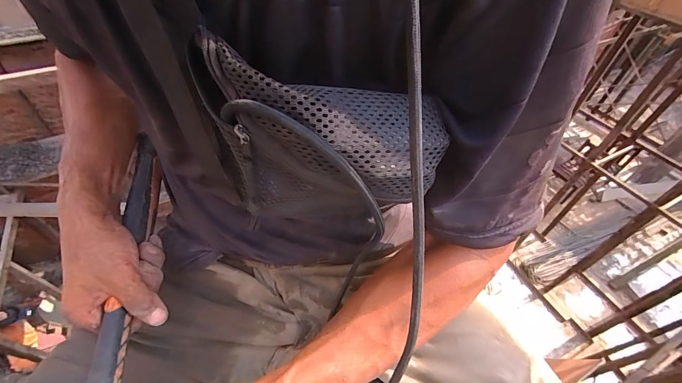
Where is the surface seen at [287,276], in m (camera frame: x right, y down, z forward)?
(-0.059, 0.094, 0.339)

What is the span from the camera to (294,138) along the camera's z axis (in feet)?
0.516

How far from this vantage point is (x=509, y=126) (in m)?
0.167

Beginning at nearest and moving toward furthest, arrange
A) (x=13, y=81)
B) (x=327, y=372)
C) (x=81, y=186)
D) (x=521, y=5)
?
(x=521, y=5)
(x=327, y=372)
(x=81, y=186)
(x=13, y=81)

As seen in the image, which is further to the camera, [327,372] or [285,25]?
[327,372]

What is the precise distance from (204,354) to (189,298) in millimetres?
63

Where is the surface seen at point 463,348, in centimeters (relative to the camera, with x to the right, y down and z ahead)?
(12.6, 16.1, 31.5)

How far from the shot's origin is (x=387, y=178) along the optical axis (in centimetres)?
16.6

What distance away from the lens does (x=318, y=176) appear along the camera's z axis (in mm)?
169

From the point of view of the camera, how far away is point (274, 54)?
0.595 feet

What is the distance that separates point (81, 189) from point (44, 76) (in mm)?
1942

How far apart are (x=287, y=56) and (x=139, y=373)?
1.134 ft

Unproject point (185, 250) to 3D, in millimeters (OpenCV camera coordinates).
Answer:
(-179, 68, 353)

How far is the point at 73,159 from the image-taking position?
311 mm

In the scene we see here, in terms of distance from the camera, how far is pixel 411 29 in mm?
127

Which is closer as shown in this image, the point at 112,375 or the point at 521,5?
the point at 521,5

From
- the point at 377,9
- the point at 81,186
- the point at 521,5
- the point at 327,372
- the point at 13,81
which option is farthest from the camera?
the point at 13,81

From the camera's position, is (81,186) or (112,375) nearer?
(112,375)

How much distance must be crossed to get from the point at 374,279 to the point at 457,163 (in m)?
0.149

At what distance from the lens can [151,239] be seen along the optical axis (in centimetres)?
32.9

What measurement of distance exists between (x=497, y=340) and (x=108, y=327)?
377 mm

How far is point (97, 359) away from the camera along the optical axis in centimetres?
26.1

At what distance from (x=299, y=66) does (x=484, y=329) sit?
0.317 metres
